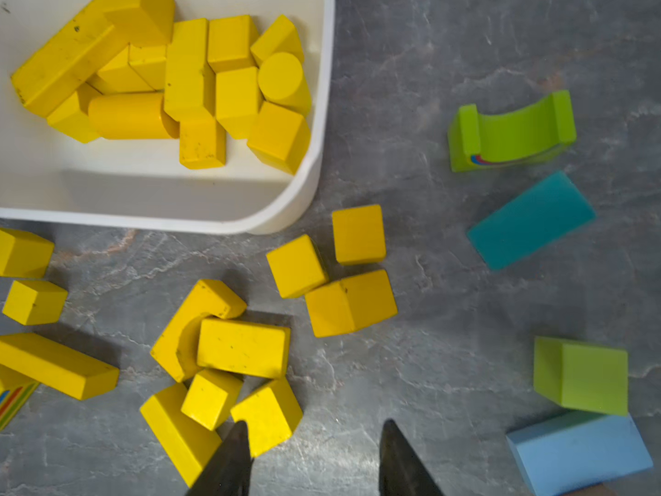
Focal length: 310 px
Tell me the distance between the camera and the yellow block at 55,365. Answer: About 0.215 m.
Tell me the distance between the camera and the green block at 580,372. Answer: About 0.159 m.
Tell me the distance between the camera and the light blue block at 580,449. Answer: About 0.168 m.
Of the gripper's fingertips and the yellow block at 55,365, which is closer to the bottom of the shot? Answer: The gripper's fingertips.
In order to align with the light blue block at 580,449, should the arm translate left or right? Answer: Right.
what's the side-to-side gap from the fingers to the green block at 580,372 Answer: Right: 0.137 m.
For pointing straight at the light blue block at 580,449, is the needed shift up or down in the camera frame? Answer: Down.
